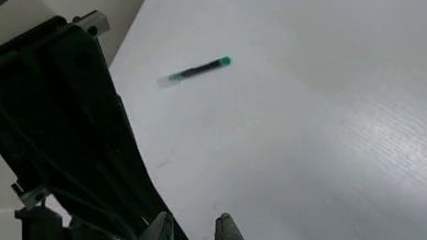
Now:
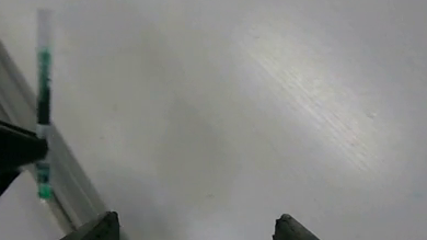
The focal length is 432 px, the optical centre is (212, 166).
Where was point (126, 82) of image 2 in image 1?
[223, 183]
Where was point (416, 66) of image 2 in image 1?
out of view
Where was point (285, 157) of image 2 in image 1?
out of view
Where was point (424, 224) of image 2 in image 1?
out of view
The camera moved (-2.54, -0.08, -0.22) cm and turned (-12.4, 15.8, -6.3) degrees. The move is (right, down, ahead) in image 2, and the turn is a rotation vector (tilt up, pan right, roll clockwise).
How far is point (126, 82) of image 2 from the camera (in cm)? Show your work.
Match in image 1: (223, 183)
Lens distortion: small
With the camera's turn undone = (223, 183) rotated by (12.4, -15.8, 6.3) degrees = (104, 82)
Parallax in x = 104 − 126 = -22 px
Pixels from centre = 104 − 212 = -108 px
Depth = (focal length × move right − pixels from centre × move ahead) ÷ parallax = (432 × (-2.54) − (-108) × (-0.22)) ÷ (-22) = (-1097.28 − 23.76) ÷ (-22) = -1121.04 ÷ (-22) = 51.0 cm
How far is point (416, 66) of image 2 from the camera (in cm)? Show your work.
Match in image 1: out of view, so can't triangulate
Depth by eye ≈ 36.6 cm
